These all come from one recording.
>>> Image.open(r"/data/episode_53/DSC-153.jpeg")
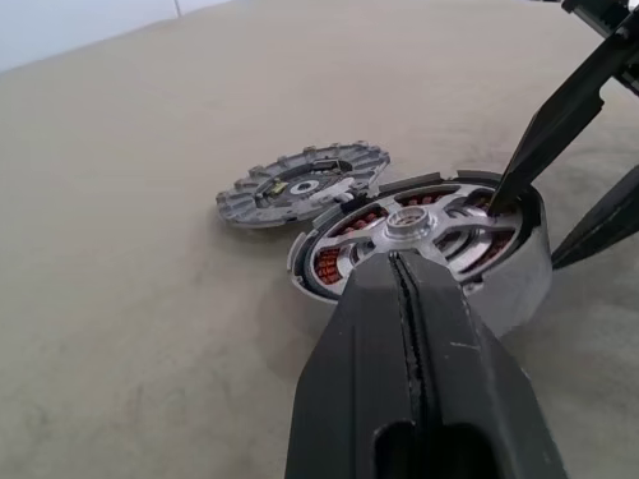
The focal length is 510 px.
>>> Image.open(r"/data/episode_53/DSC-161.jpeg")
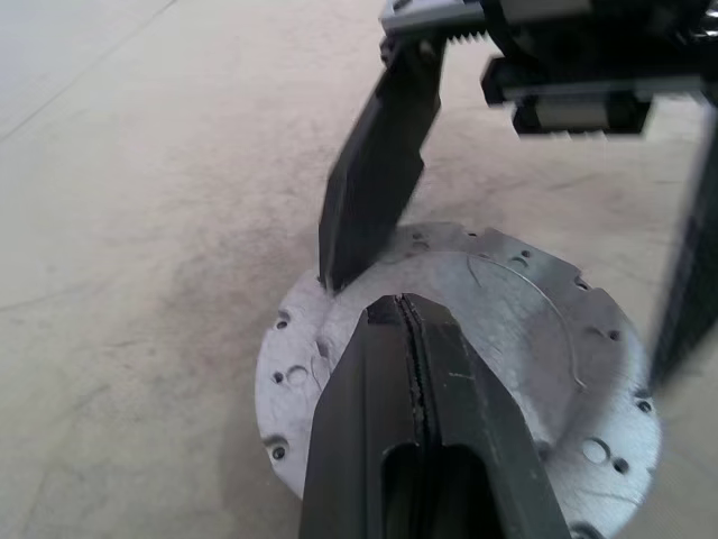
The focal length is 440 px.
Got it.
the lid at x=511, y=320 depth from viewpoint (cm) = 11.9
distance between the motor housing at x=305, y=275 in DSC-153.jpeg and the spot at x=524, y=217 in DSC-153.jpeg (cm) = 7.8
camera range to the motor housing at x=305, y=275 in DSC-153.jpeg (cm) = 17.5
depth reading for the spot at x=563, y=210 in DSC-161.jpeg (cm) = 16.7
